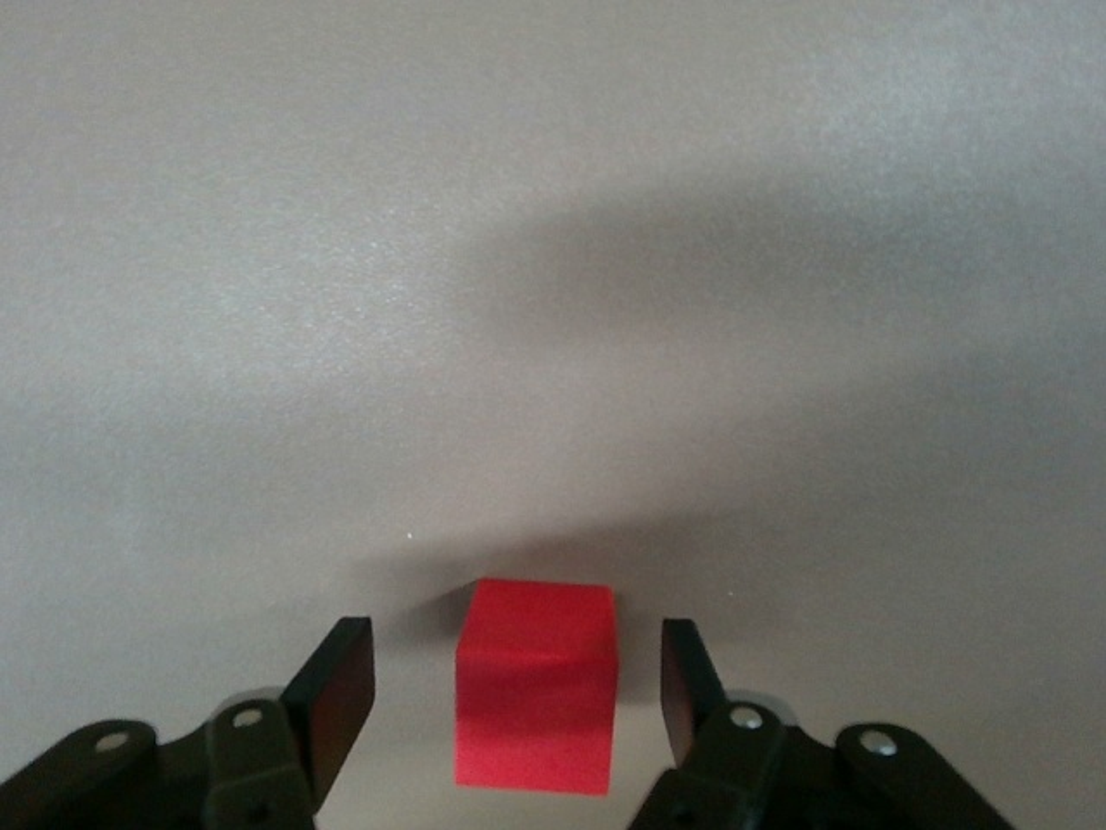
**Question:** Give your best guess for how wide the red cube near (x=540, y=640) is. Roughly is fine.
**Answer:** roughly 3cm

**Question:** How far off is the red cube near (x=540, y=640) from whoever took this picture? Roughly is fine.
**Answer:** The red cube near (x=540, y=640) sits about 14cm away.

